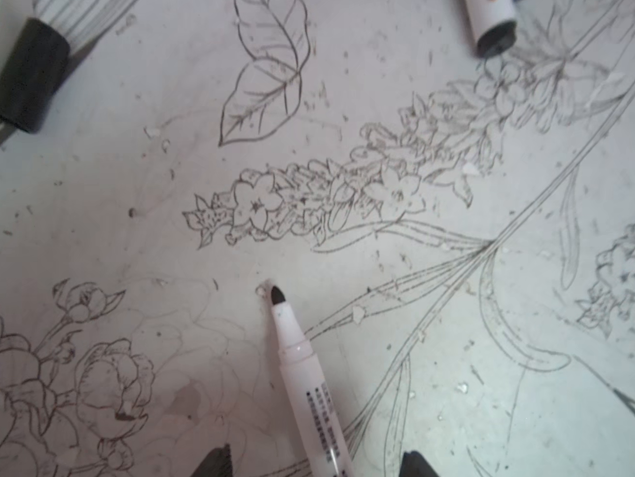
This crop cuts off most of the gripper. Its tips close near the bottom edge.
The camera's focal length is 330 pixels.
Find: distance between gripper tips and the uncapped pen at pixel <310, 417>.
Answer:
1.6 cm
